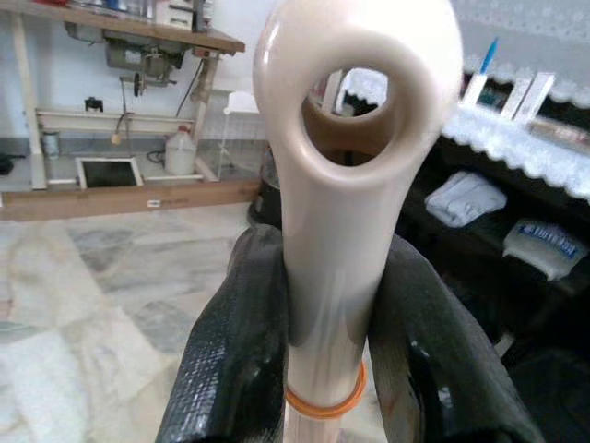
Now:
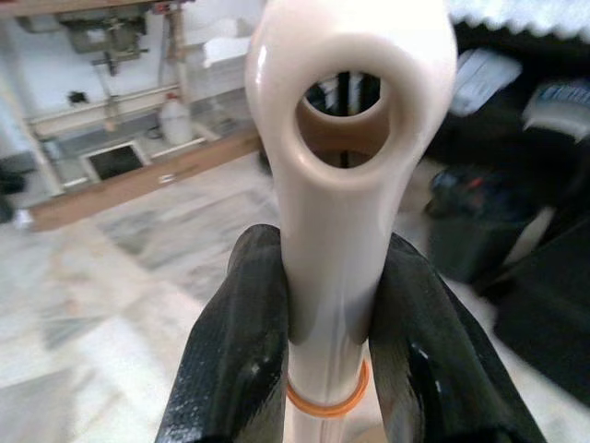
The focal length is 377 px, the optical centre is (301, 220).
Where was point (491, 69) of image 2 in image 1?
[481, 194]
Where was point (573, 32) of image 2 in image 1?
[559, 183]
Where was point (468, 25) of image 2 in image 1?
[471, 149]
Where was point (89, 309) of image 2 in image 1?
[27, 316]
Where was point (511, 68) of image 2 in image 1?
[497, 199]
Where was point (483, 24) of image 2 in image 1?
[484, 152]
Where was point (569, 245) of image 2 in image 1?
[523, 379]
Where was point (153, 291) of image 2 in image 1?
[102, 314]
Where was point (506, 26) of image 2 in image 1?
[504, 160]
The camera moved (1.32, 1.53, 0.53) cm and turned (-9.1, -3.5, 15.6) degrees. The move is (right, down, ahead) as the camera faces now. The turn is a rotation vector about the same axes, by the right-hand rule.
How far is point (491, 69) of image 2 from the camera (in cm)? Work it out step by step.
Same point in image 1: (481, 194)
Lens distortion: small
Corrected for the turn = (481, 194) rotated by (9.1, 3.5, -15.6) degrees = (494, 77)
Shift in y = 77 − 69 = 8 px, too small to triangulate
Estimated depth ≈ 105.0 cm
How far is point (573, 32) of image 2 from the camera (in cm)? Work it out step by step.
Same point in image 1: (559, 183)
Lens distortion: small
Corrected for the turn = (559, 183) rotated by (9.1, 3.5, -15.6) degrees = (577, 40)
Shift in y = 40 − 32 = 8 px, too small to triangulate
Estimated depth ≈ 88.7 cm
